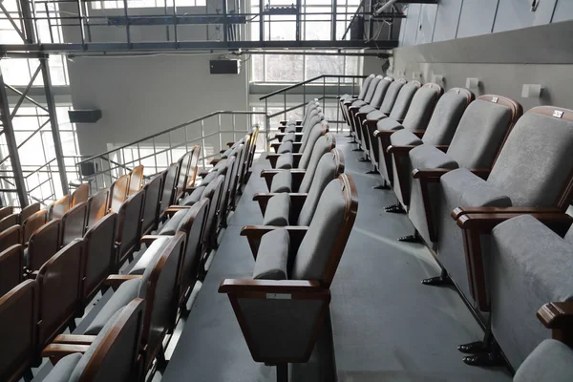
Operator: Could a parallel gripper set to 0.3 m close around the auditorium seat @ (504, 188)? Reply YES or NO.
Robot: NO.
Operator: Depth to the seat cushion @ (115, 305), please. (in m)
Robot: 2.55
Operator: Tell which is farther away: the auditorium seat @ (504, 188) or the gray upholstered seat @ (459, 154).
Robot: gray upholstered seat
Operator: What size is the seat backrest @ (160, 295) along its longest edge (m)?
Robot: 0.68
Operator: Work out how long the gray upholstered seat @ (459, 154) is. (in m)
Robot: 0.82
